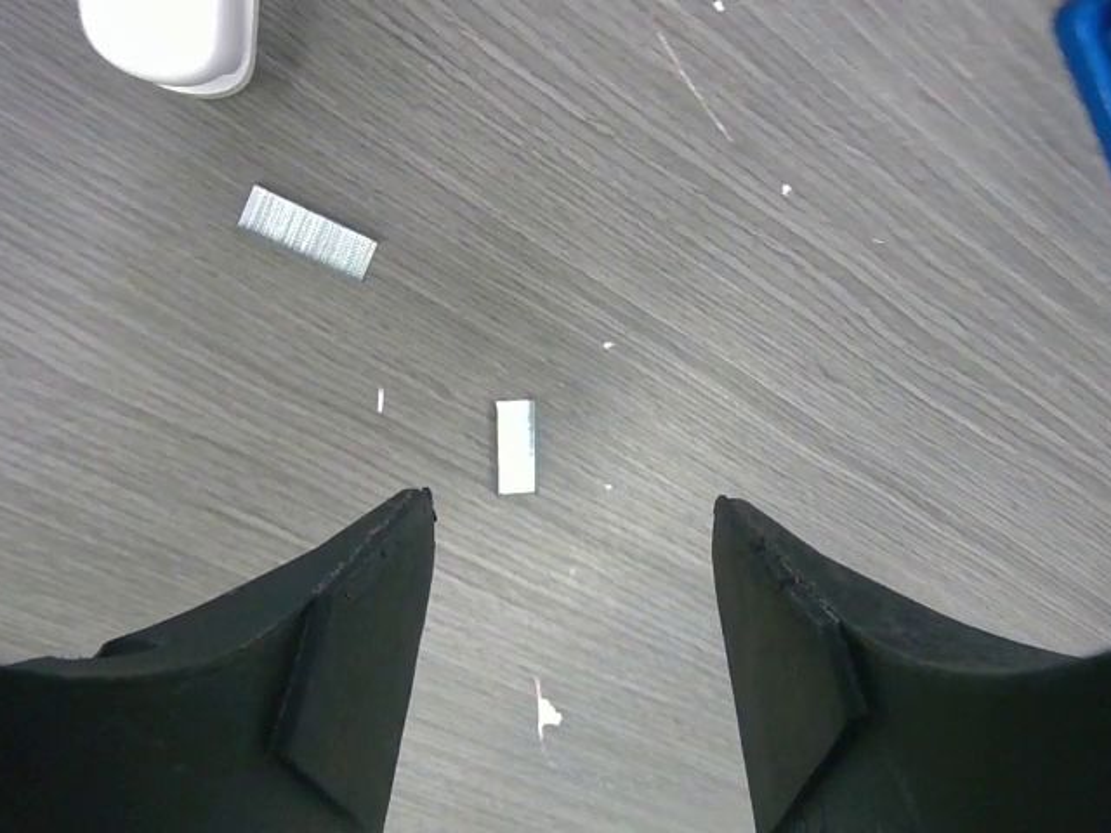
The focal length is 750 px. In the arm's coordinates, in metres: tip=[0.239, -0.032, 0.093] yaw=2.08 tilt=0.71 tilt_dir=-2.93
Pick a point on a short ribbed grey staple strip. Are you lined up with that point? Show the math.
Short ribbed grey staple strip: pixel (299, 229)
Going straight down, the gripper lands at: (508, 428)
Gap right in the picture: about -0.056 m
Gap up in the picture: about 0.058 m
Picture right, in the arm's axes = (cos(yaw), sin(yaw)) = (cos(2.08), sin(2.08)) = (-0.487, 0.873)
Picture up, in the arm's axes = (-sin(yaw), cos(yaw)) = (-0.873, -0.487)
Move = gap right * picture right + gap up * picture up = -0.056 * (-0.487, 0.873) + 0.058 * (-0.873, -0.487) = (-0.023, -0.077) m
New position = tip + move = (0.239, -0.032) + (-0.023, -0.077) = (0.216, -0.109) m
Length of the move = sqrt((-0.023)^2 + (-0.077)^2) = 0.080 m
Lined up (within 0.02 m)? 0.080 >= 0.02, so no
